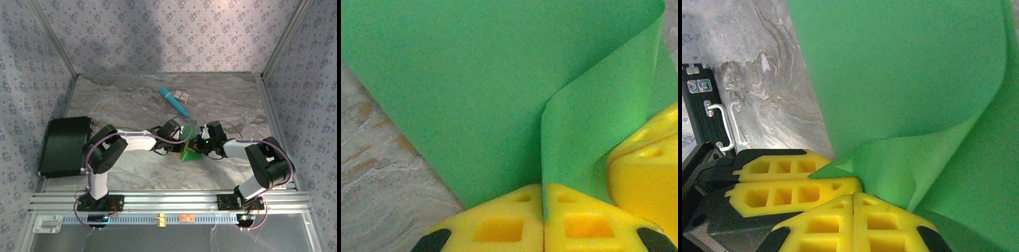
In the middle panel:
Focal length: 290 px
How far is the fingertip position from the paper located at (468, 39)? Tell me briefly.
Distance from the claw tips to the paper located at (468, 39) is estimated at 2.2 inches.
